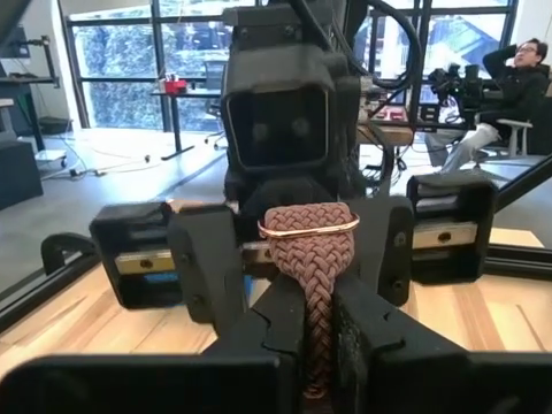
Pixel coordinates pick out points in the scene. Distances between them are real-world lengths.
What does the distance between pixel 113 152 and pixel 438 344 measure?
5038mm

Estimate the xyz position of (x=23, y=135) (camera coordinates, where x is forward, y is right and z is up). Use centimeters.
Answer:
(387.9, -263.6, 75.1)

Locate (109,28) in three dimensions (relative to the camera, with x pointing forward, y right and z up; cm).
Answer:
(462.9, -206.6, 222.4)

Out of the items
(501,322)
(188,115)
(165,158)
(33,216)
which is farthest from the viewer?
(188,115)

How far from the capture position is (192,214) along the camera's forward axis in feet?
0.519

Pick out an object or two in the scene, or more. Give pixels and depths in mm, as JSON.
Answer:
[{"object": "brown braided strap", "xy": [308, 270], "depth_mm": 94}]

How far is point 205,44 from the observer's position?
4520mm

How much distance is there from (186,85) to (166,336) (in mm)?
4562

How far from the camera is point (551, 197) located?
2.922m

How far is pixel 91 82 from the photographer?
4.895 meters

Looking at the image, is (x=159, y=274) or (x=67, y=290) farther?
(x=67, y=290)

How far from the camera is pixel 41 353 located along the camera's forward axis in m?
0.415

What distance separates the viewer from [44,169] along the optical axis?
3.961 meters

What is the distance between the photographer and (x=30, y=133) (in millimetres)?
3990

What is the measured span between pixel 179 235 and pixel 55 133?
5.605 meters

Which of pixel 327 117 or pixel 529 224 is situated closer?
pixel 327 117

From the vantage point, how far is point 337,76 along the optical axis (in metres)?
0.172

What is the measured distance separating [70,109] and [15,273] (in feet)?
11.189
